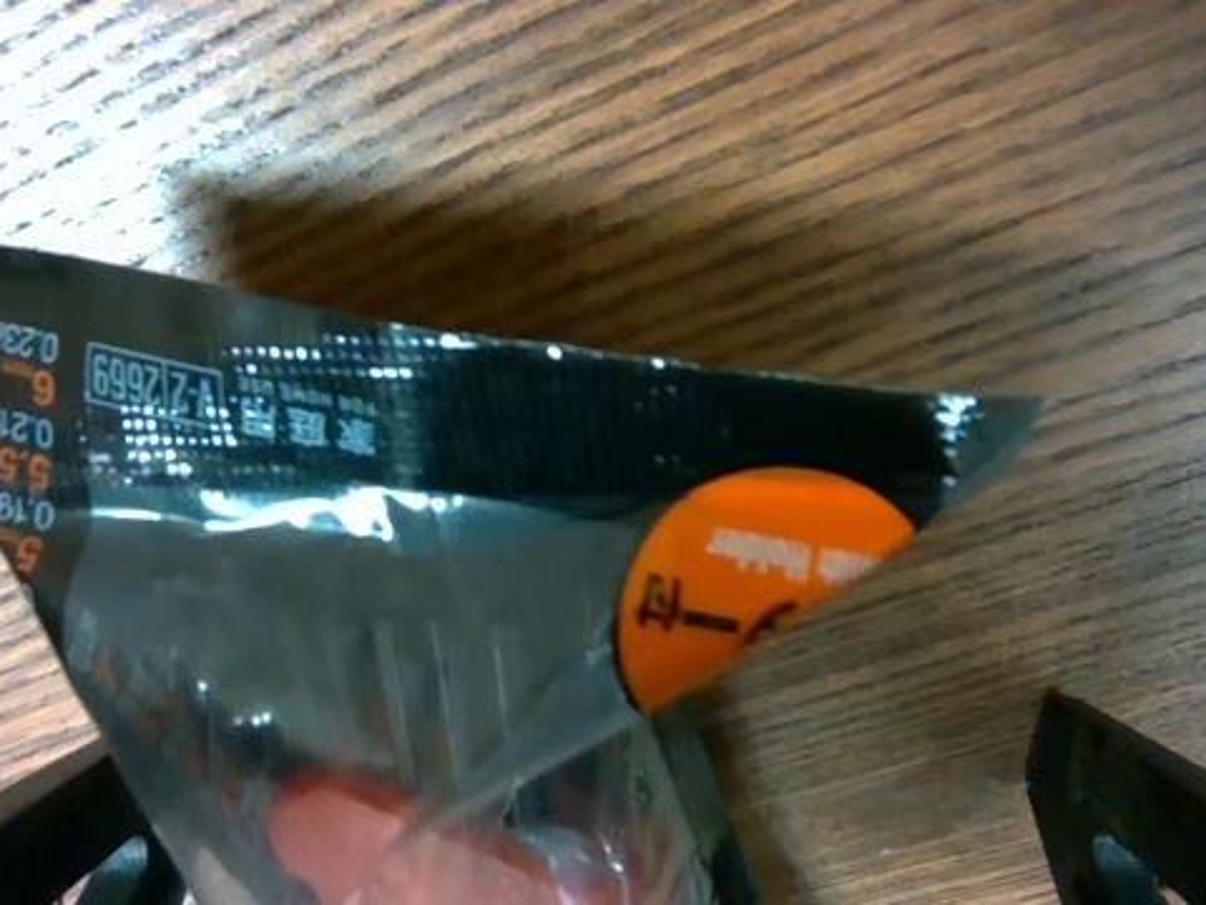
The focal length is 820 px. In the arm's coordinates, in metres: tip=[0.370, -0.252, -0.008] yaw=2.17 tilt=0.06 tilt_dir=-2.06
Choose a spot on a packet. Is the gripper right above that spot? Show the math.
Packet: at (398, 549)
Spot straight below the gripper: (616, 742)
Gap right in the picture: about -0.015 m
Gap up in the picture: about 0.038 m
Picture right, in the arm's axes = (cos(yaw), sin(yaw)) = (cos(2.17), sin(2.17)) = (-0.564, 0.826)
Picture up, in the arm's axes = (-sin(yaw), cos(yaw)) = (-0.826, -0.564)
Move = gap right * picture right + gap up * picture up = -0.015 * (-0.564, 0.826) + 0.038 * (-0.826, -0.564) = (-0.023, -0.034) m
Goal = tip + move = (0.370, -0.252) + (-0.023, -0.034) = (0.347, -0.286) m
Length of the move = sqrt((-0.023)^2 + (-0.034)^2) = 0.041 m
Lined up (within 0.02 m)? 0.041 >= 0.02, so no
